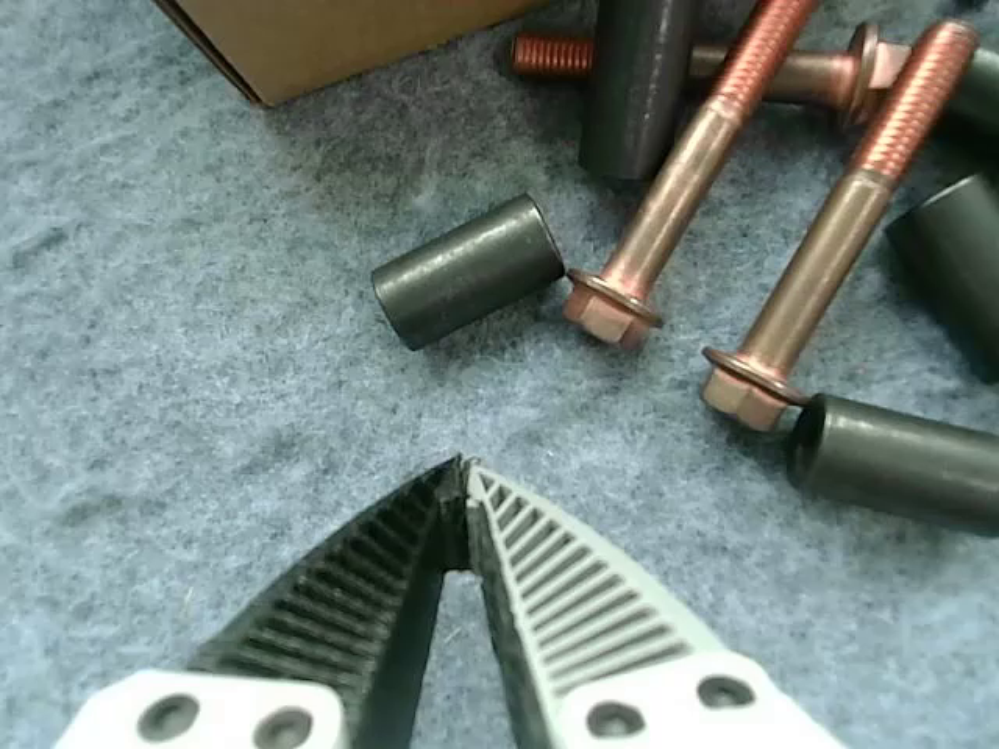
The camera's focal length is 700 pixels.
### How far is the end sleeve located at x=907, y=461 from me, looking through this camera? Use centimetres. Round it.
12 cm

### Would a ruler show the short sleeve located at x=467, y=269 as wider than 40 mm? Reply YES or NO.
NO

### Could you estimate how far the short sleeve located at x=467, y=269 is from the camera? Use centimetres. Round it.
13 cm

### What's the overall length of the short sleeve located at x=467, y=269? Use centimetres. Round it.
3 cm

